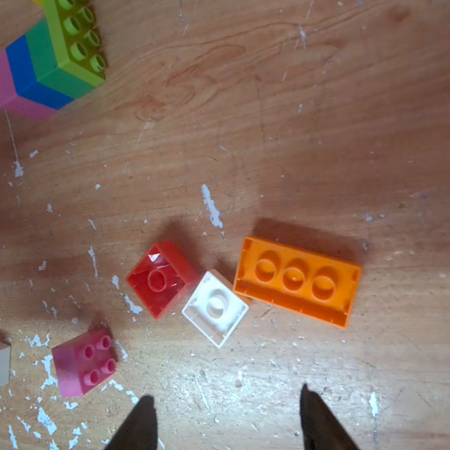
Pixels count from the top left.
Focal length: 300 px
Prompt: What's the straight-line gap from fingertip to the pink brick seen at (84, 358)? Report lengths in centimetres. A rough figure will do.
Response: Approximately 15cm.

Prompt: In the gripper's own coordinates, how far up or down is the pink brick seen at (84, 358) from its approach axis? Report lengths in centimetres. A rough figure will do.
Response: Down 7cm.

